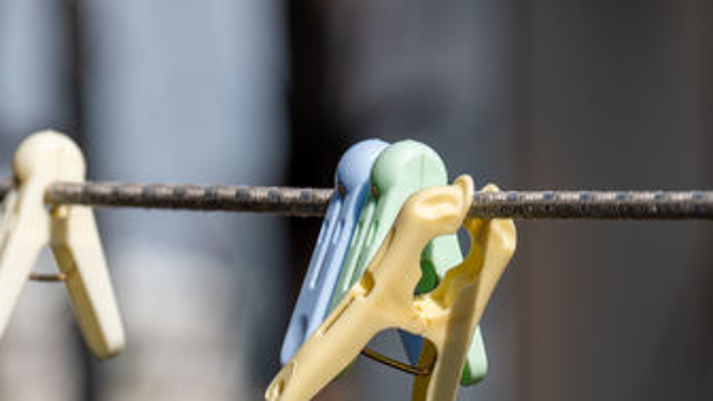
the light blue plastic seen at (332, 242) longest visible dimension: 2.5 inches.
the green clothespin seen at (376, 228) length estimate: 2.5 inches.
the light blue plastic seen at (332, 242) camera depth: 21.4 inches.
